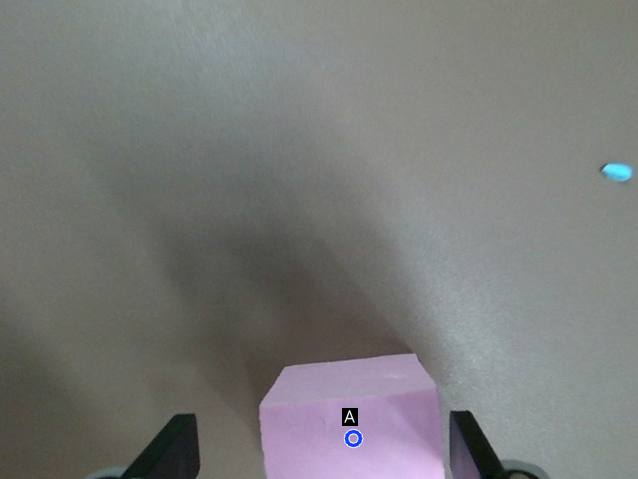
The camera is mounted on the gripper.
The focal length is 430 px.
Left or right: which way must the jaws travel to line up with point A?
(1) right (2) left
1
